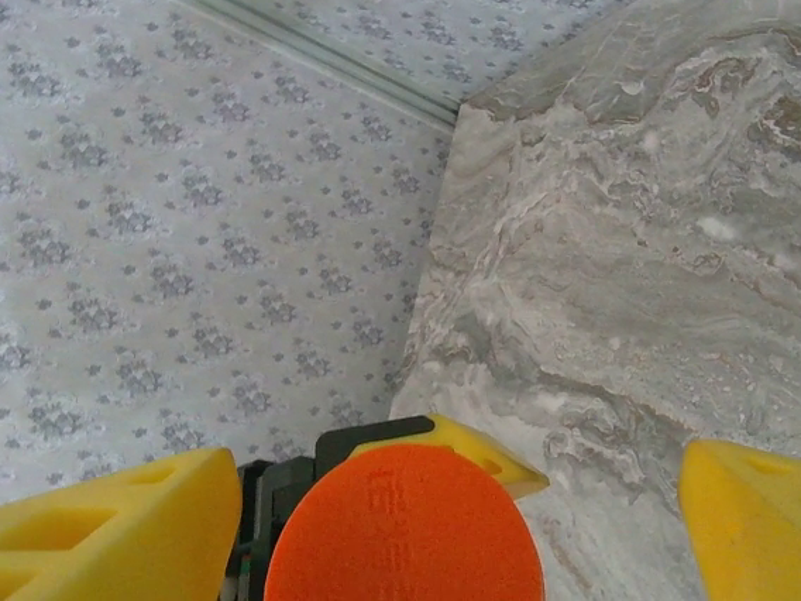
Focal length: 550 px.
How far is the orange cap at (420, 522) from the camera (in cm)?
10.8
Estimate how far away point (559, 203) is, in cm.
54.5
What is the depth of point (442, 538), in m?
0.105
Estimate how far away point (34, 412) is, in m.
0.575
